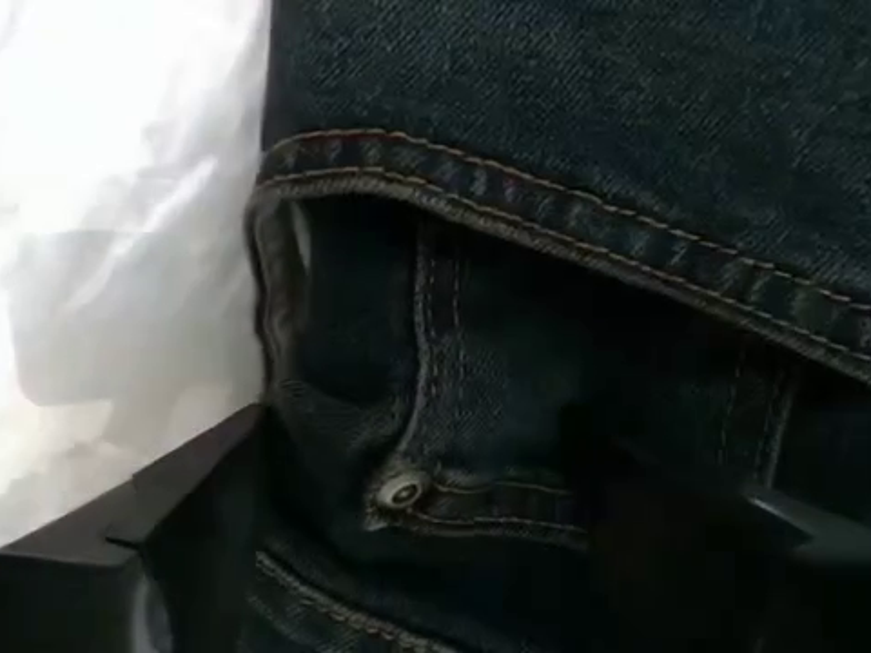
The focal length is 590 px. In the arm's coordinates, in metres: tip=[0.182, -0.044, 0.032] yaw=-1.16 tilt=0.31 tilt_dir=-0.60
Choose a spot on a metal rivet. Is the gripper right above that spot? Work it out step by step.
Metal rivet: at (405, 490)
Going straight down, the gripper lands at: (416, 435)
Gap right in the image ≈ -0.006 m
Gap up in the image ≈ -0.005 m
Image right, in the arm's axes = (cos(yaw), sin(yaw)) = (cos(-1.16), sin(-1.16)) = (0.399, -0.917)
Image up, in the arm's axes = (-sin(yaw), cos(yaw)) = (0.917, 0.399)
Move = gap right × image right + gap up × image up = -0.006 × (0.399, -0.917) + (-0.005) × (0.917, 0.399) = (-0.007, 0.004) m
Goal = tip + move = (0.182, -0.044) + (-0.007, 0.004) = (0.175, -0.040) m
Distance to move = √((-0.007)² + 0.004²) = 0.008 m
Lined up (within 0.02 m)? 0.008 < 0.02, so yes
